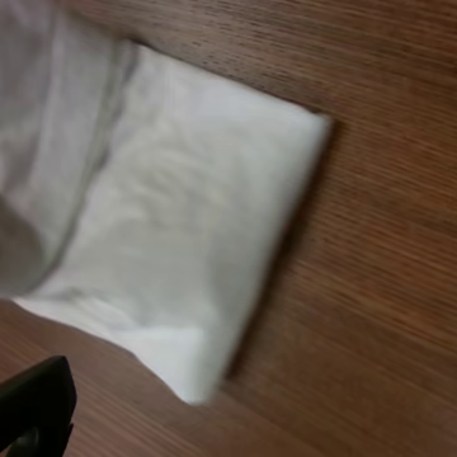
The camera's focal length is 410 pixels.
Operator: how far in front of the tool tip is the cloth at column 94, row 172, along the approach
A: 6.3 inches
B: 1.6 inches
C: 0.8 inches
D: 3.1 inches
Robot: A
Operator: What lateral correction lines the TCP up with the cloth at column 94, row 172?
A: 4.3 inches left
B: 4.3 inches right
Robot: A
